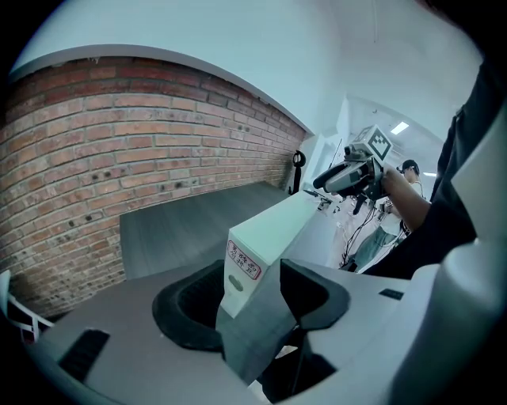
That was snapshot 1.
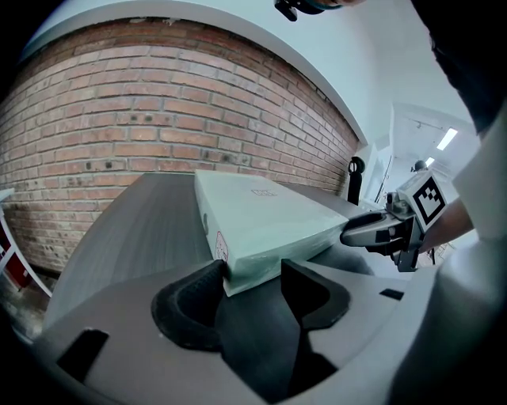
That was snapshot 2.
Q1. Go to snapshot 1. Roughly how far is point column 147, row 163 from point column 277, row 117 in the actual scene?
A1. Straight line: 100.6 cm.

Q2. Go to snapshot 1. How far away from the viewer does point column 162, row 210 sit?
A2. 53.0 cm from the camera.

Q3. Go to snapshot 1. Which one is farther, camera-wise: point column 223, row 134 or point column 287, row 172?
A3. It would be point column 287, row 172.

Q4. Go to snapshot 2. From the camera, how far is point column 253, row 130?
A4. I'd say 53.0 cm.

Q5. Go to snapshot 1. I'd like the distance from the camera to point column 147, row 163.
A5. Roughly 42.9 cm from the viewpoint.

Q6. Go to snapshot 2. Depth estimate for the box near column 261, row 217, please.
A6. Looks like 12.7 cm.

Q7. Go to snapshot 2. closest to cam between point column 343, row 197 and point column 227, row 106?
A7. Looks like point column 227, row 106.

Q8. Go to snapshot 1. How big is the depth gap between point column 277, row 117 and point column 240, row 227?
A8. By about 81.0 cm.

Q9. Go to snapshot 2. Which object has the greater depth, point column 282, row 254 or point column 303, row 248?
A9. Point column 303, row 248 lies farther out.

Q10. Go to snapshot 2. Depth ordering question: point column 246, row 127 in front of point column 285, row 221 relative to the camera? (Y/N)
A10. N

